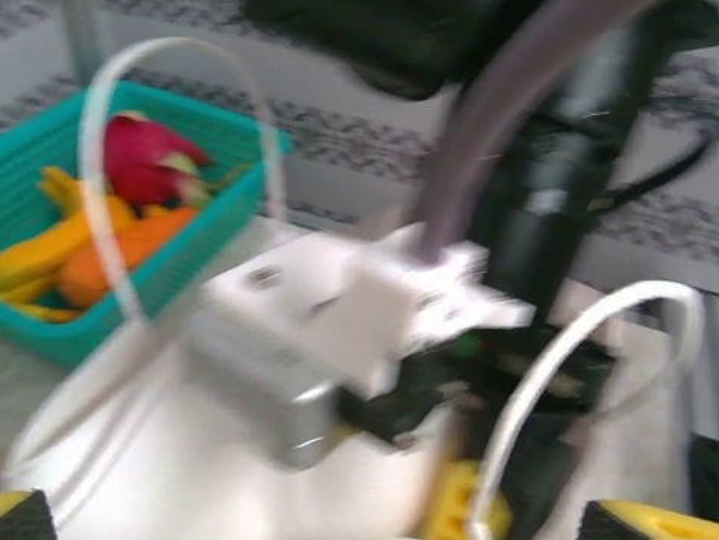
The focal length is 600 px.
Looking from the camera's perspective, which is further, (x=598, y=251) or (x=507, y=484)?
(x=598, y=251)

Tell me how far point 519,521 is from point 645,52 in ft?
0.44

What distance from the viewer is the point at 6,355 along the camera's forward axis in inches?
20.41

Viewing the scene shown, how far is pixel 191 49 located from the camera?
705 millimetres

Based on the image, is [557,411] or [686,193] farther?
[686,193]

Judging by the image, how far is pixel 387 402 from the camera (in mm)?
127

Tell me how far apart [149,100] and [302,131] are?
183mm

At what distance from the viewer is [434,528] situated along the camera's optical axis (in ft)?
0.61

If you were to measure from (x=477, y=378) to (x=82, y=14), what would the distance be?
0.72m

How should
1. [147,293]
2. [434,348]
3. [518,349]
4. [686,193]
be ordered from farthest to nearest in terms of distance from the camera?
[686,193] > [147,293] > [518,349] > [434,348]

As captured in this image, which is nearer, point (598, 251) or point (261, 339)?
point (261, 339)

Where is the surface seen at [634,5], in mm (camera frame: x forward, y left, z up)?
(95, -41, 40)

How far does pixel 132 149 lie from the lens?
0.62 meters

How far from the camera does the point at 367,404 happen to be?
121 mm

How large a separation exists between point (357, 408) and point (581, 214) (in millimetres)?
97

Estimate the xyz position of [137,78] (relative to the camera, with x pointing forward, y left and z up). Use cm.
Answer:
(75.4, 28.3, 24.4)

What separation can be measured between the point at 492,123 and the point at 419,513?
0.422ft

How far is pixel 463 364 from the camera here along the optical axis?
0.17 m

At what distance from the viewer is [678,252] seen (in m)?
0.67

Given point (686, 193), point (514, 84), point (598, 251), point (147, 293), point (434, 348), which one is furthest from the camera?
point (598, 251)

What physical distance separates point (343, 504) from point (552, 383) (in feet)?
0.25

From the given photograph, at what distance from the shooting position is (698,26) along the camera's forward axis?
0.19 meters

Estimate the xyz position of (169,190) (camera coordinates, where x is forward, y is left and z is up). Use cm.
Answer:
(64.3, 20.8, 8.7)
